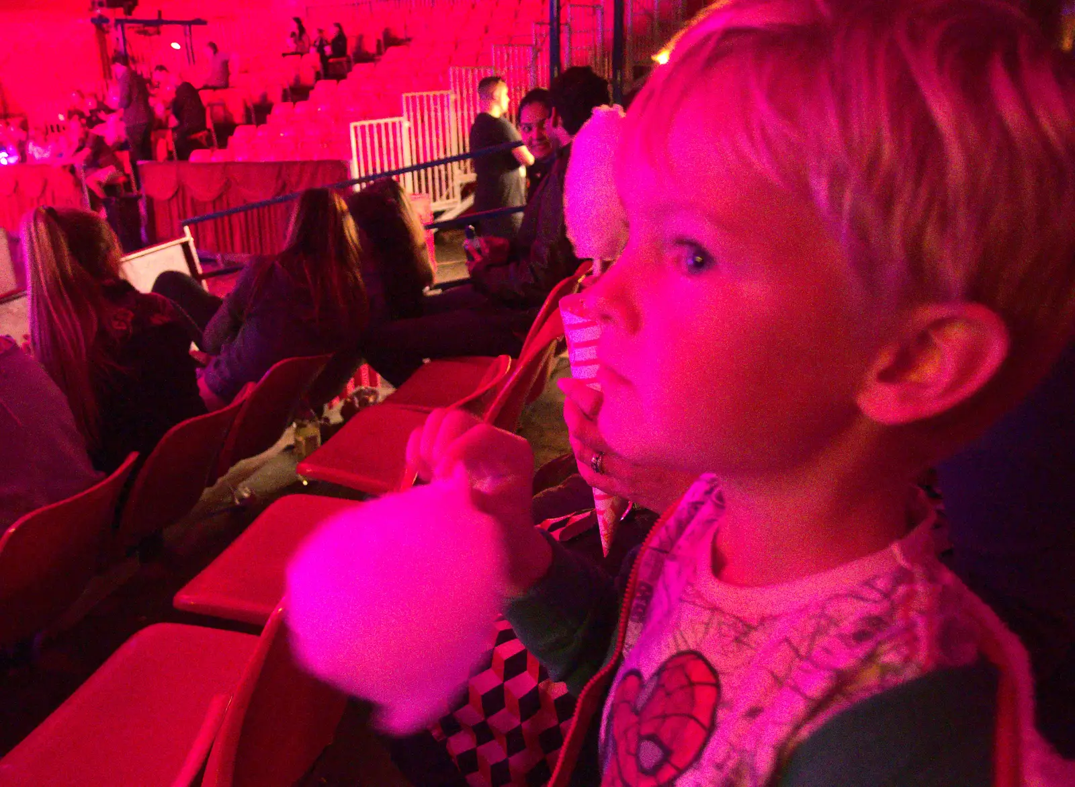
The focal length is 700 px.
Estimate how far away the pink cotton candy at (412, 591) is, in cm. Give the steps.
Edges: (403, 491), (401, 734)
Physical size ≈ 18.6 cm
Size in pixels = √((403 − 401)² + (734 − 491)²) = 243 px
Distance = focal length × physical size ÷ size in pixels = 700 × 18.6 ÷ 243 = 53.6 cm
